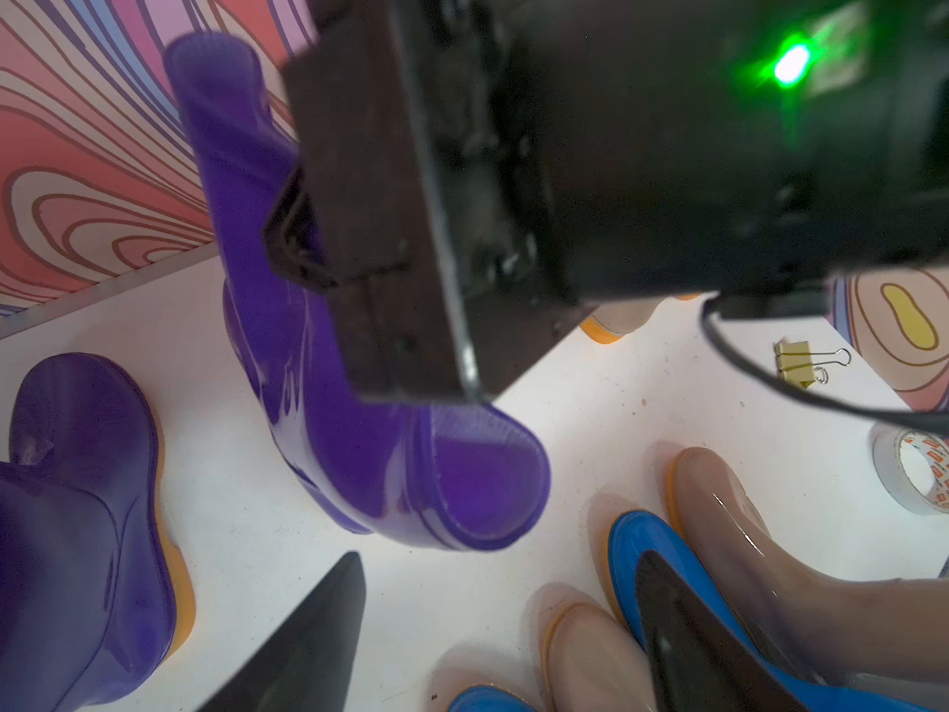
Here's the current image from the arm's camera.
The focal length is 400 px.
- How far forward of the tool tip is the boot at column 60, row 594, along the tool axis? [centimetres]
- 6.4 cm
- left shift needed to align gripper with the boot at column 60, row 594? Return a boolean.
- true
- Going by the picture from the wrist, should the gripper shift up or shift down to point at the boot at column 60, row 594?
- down
